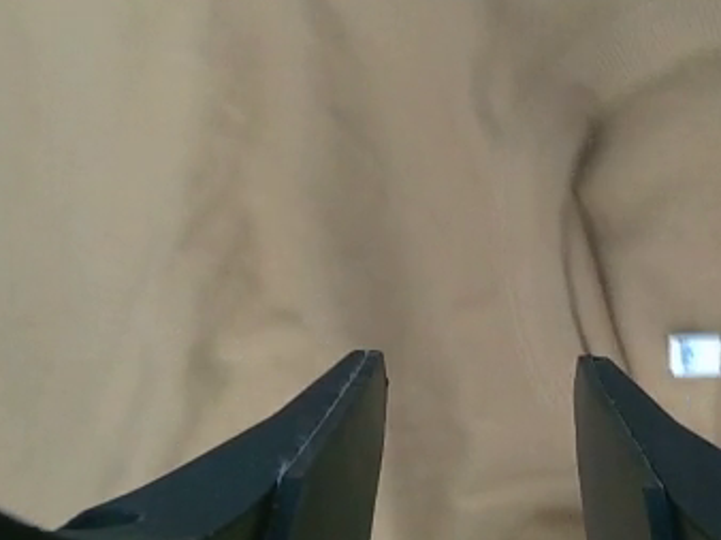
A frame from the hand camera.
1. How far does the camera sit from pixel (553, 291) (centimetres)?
27.2 centimetres.
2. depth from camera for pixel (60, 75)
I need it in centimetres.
34.2 centimetres.
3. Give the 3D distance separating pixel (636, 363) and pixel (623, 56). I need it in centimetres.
9.8 centimetres.
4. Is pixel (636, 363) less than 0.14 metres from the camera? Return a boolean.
False
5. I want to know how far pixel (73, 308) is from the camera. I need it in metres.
0.365 metres.
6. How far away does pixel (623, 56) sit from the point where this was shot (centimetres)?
24.7 centimetres.
